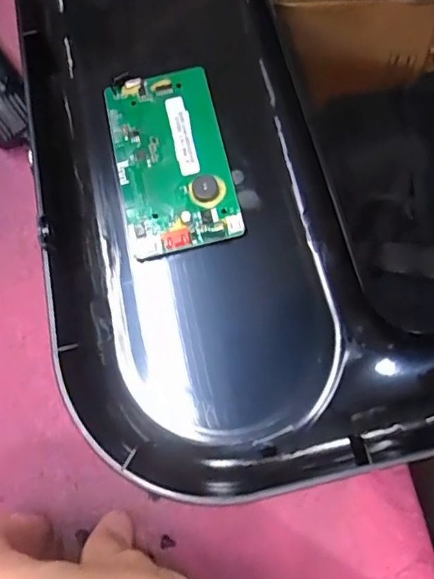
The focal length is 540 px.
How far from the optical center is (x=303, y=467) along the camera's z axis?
249mm

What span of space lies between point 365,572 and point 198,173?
0.656 ft

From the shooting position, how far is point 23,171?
30.9 cm

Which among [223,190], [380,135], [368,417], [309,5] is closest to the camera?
[368,417]

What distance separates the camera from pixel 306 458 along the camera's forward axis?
0.824ft

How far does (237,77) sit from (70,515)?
299 mm

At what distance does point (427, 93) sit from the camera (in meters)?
0.466

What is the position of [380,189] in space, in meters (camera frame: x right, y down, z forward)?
(0.138, -0.085, 0.448)

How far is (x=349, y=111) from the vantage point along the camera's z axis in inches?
18.76

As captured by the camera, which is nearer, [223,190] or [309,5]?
[223,190]

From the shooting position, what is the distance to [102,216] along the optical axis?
29.4 centimetres

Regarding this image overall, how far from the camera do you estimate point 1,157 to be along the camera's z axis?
313 millimetres

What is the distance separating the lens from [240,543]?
0.846 feet

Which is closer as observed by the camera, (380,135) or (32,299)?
(32,299)

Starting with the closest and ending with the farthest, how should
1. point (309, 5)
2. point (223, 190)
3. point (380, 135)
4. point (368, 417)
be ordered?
point (368, 417), point (223, 190), point (380, 135), point (309, 5)

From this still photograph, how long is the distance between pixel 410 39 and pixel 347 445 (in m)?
0.560

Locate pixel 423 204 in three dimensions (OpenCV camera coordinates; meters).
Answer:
(0.169, -0.071, 0.438)

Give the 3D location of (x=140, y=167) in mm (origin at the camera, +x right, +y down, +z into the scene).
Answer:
(-43, -69, 293)

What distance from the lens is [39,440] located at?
0.279 metres

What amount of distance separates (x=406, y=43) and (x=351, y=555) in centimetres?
58.6

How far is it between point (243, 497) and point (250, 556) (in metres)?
0.050

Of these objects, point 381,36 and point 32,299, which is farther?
point 381,36

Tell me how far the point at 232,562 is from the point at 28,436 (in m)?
0.110
